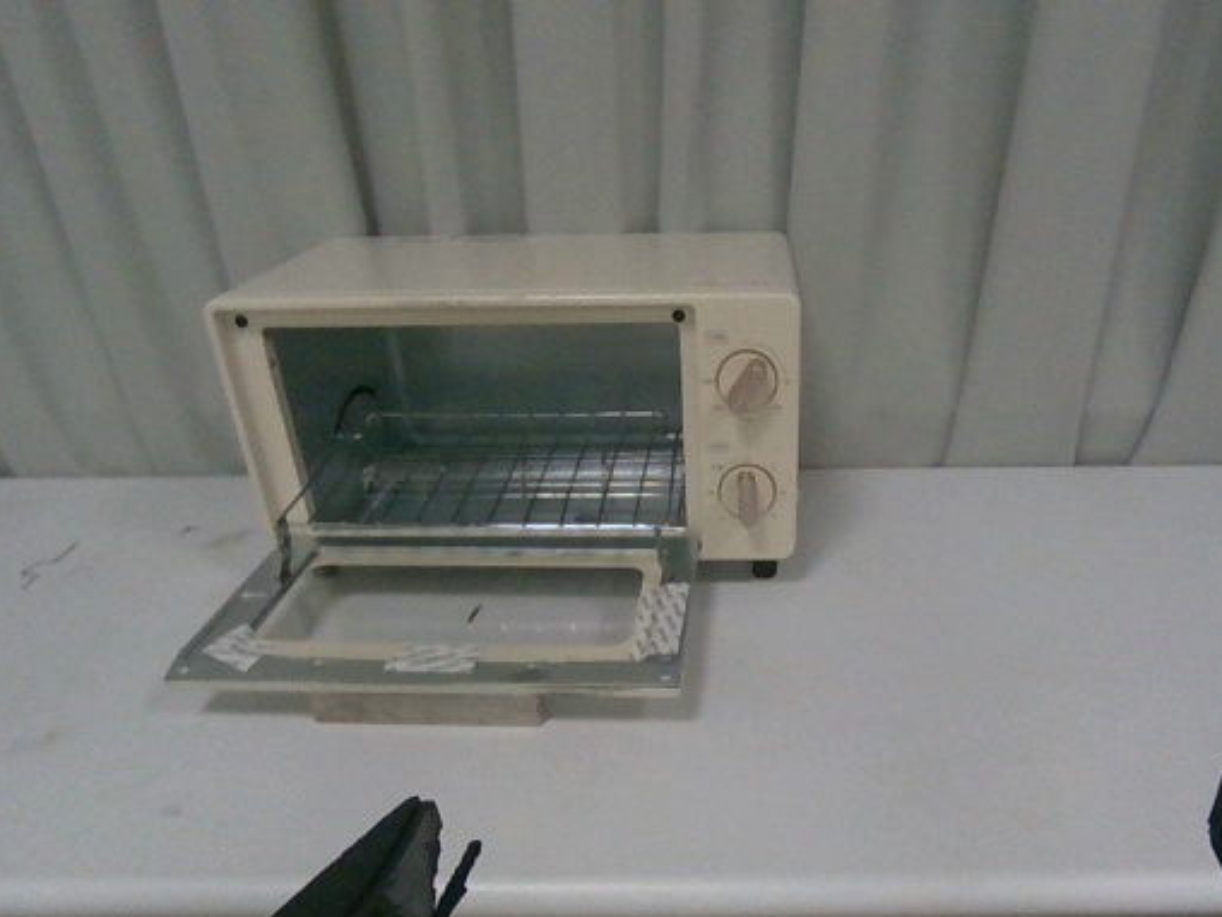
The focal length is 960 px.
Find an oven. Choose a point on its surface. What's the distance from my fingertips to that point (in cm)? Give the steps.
Where the fingertips would meet: at (786, 804), depth ≈ 10.0 cm
Oven: at (503, 434), depth ≈ 77.2 cm
Forward = object depth − fingertip depth = 77.2 − 10.0 = 67.2 cm
Right of the fingertips ≈ -17.5 cm
Down from the fingertips ≈ -14.7 cm
Total distance = √(forward² + right² + down²) = √(67.2² + (-17.5)² + (-14.7)²) = 71.0 cm
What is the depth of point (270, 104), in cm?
66.2
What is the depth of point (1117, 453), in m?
0.816
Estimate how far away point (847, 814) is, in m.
0.473
